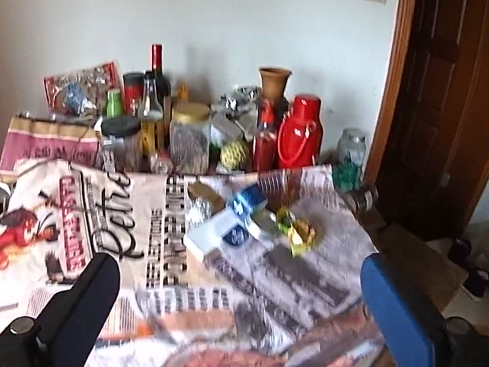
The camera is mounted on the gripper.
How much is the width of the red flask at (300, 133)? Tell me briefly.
From the image, the width of the red flask at (300, 133) is estimated at 0.104 metres.
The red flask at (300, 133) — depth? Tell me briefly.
The distance between the lens and the red flask at (300, 133) is 0.755 metres.
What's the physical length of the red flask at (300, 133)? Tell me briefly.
Judging from the image, the red flask at (300, 133) is about 0.170 metres long.
